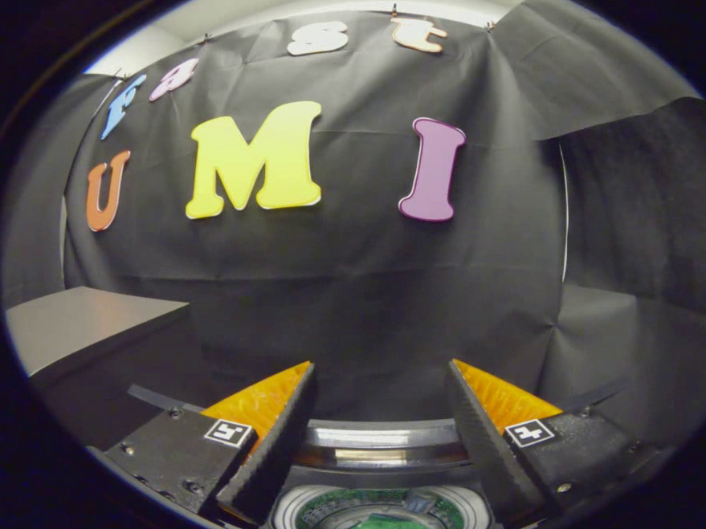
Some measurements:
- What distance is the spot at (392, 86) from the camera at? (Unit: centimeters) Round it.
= 51
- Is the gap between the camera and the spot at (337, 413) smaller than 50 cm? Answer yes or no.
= No.
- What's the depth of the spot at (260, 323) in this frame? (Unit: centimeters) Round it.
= 64
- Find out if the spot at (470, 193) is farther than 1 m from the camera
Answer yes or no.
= No.
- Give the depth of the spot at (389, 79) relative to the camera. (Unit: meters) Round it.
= 0.50
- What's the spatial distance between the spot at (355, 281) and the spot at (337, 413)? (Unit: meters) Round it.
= 0.53
